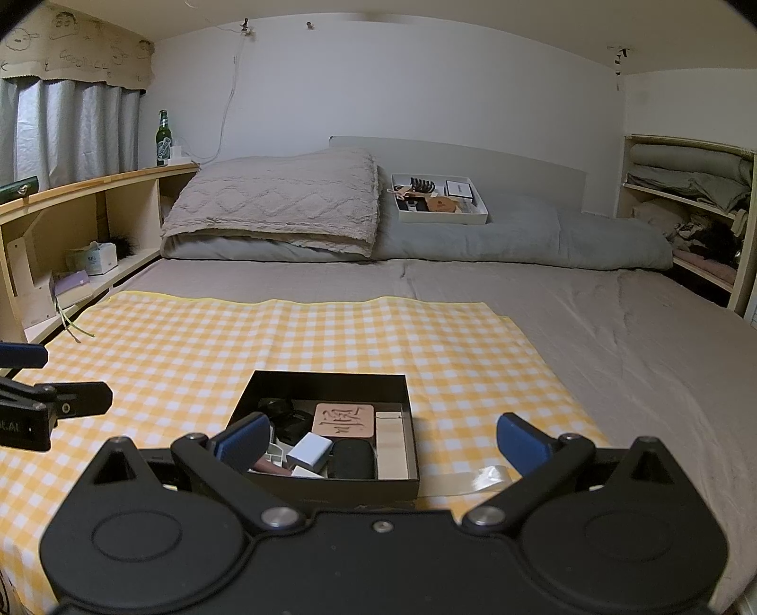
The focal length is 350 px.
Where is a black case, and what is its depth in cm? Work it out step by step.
Position in the image: (352, 459)
Opposite edges: (331, 459), (375, 459)
Size in the image = 375 - 331 = 44 px
True size: about 4.7 cm
Distance = focal length * true size / size in the image = 350 * 4.7 / 44 = 37.4 cm
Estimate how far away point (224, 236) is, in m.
1.010
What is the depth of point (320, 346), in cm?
64.1
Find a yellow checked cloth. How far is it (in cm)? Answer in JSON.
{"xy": [284, 340], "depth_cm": 65.0}
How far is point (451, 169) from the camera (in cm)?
131.9
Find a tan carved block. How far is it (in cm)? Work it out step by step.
Position in the image: (345, 421)
Opposite edges: (313, 419), (374, 421)
Size in the image = sqrt((374 - 313)^2 + (421 - 419)^2) = 61 px
True size: about 7.6 cm
Distance = focal length * true size / size in the image = 350 * 7.6 / 61 = 43.6 cm
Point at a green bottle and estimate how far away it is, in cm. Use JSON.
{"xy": [163, 139], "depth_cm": 108.5}
